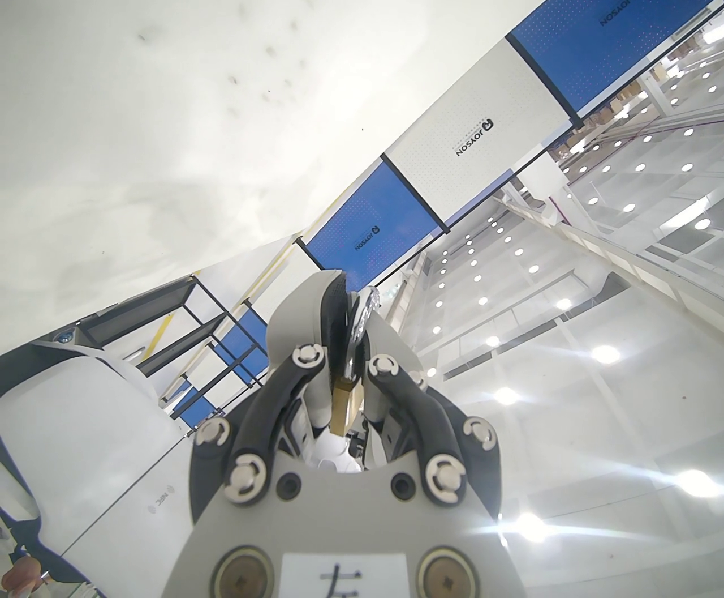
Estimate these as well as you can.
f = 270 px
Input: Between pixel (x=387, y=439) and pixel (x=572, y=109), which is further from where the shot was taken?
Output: pixel (x=572, y=109)
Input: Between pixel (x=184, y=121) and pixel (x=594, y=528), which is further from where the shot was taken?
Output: pixel (x=594, y=528)
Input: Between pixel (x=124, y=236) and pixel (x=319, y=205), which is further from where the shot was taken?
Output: pixel (x=319, y=205)
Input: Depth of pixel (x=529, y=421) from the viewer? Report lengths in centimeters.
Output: 433.9
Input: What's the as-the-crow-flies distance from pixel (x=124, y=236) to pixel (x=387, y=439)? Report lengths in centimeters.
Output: 22.3
